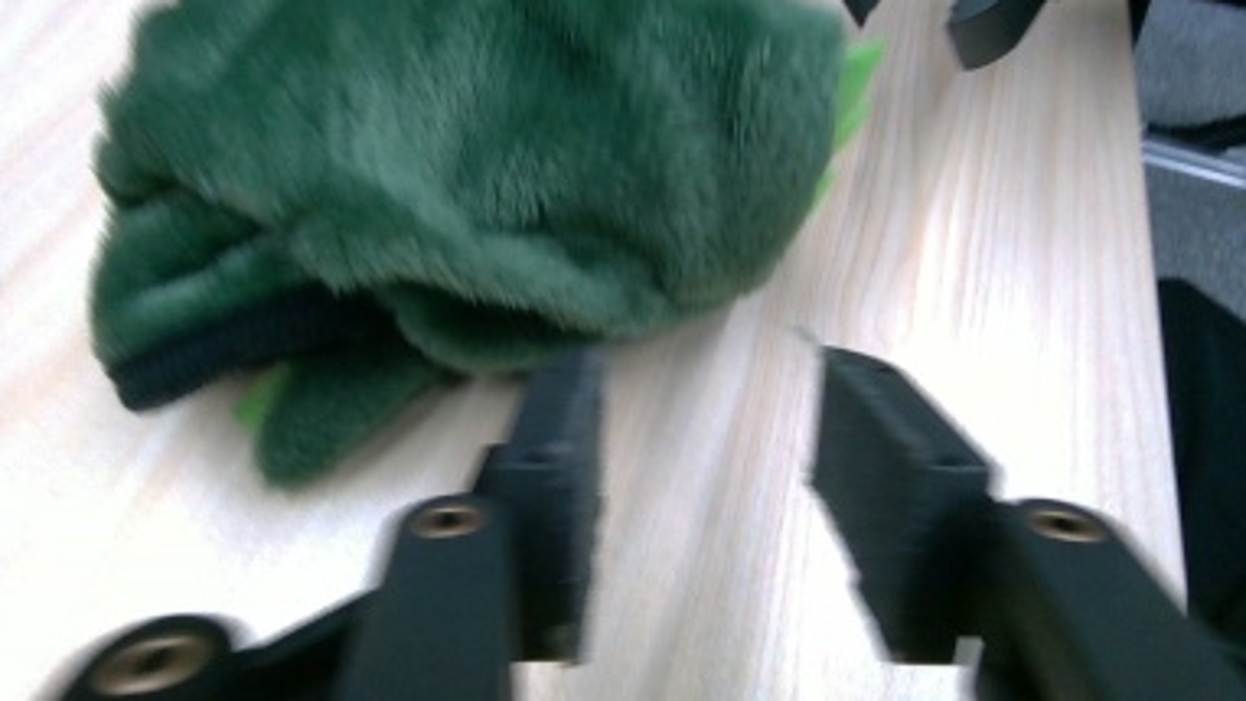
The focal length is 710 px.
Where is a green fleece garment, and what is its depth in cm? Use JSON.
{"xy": [513, 151], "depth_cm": 14.3}
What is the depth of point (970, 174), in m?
0.219
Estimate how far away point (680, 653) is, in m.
0.143
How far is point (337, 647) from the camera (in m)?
0.066
